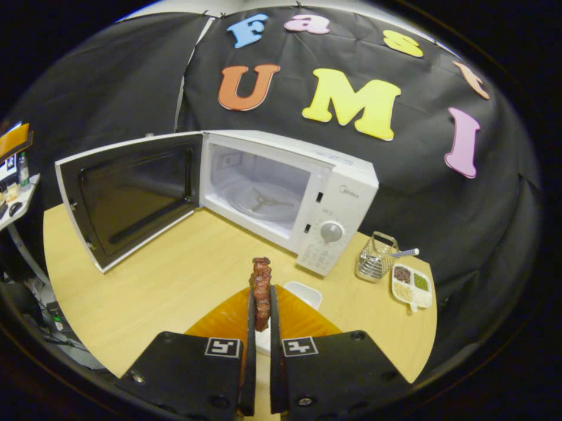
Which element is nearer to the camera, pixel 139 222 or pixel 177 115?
pixel 139 222

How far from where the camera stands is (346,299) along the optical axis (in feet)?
1.15

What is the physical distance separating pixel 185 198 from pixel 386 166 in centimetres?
74.4

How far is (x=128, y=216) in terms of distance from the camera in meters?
0.30

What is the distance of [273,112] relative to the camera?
81.1 centimetres

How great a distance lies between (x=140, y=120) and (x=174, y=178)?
0.88 m

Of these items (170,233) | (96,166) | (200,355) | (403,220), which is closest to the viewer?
(200,355)

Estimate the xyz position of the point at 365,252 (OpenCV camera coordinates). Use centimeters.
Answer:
(22.7, 11.8, 46.8)

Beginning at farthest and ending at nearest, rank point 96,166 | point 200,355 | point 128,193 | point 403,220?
point 403,220 > point 128,193 > point 96,166 > point 200,355

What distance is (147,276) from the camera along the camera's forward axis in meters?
0.28

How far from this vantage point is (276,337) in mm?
78

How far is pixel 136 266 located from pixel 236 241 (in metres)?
0.24

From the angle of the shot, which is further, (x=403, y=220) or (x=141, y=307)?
(x=403, y=220)

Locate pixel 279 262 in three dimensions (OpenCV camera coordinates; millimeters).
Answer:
(-1, 129, 417)

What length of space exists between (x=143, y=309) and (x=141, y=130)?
113.0 cm

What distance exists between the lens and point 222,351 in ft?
0.18

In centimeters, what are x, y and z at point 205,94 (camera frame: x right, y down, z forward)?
(-38.4, -76.5, 84.7)

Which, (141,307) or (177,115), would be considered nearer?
(141,307)

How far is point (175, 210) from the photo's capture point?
1.397ft

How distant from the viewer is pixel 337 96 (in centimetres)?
66.5

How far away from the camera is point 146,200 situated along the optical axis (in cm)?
33.6

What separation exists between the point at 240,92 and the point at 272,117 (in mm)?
245

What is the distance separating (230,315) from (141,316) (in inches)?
9.69
